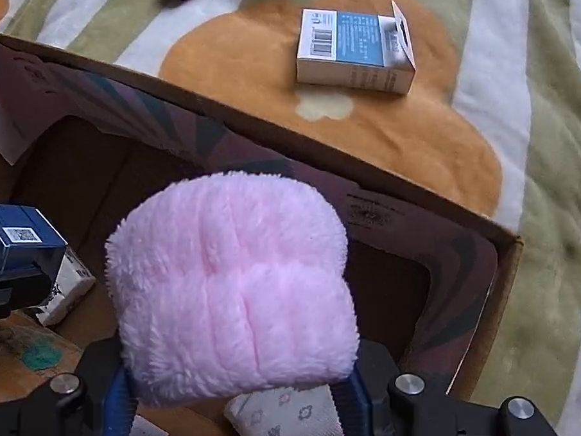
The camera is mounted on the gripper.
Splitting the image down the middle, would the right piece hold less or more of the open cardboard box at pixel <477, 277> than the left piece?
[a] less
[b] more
b
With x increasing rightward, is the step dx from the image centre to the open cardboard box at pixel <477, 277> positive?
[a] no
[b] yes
b
